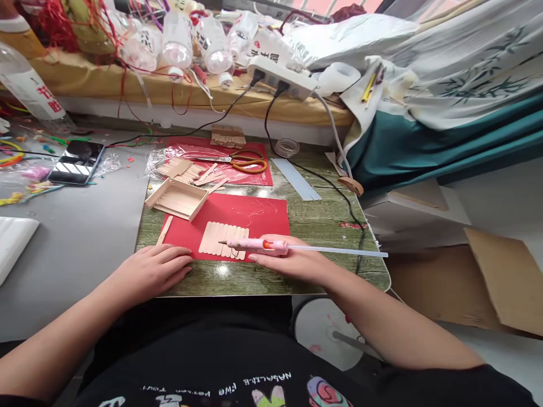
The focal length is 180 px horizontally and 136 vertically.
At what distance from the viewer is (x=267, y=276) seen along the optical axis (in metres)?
0.379

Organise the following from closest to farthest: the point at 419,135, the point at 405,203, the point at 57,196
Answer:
the point at 57,196 < the point at 419,135 < the point at 405,203

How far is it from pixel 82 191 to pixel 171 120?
36.2cm

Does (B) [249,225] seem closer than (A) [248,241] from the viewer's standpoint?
No

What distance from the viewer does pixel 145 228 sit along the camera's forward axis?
1.060 feet

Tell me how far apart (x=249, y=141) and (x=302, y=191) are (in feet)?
0.894

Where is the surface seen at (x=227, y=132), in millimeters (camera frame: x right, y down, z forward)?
(-131, -274, 516)

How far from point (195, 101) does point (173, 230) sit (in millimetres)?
398

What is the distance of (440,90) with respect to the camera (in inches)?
24.52

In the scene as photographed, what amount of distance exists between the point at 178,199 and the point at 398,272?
112.0 centimetres

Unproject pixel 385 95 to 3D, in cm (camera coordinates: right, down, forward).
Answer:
(30.4, -40.1, 61.6)

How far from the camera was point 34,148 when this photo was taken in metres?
0.297

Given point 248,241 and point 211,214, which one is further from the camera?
point 211,214

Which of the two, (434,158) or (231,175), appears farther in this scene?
(434,158)

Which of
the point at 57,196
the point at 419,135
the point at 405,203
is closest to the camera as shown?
the point at 57,196

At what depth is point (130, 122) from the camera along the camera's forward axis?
0.437 m

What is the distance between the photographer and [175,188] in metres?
0.381

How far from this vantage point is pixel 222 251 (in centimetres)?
36.3

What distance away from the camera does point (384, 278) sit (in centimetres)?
50.4

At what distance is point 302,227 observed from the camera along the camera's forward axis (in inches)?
18.94

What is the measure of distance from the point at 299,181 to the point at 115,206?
48.6 centimetres

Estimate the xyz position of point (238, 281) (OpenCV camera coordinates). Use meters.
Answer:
(-0.066, 0.209, 0.349)

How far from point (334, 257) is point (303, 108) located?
484 mm
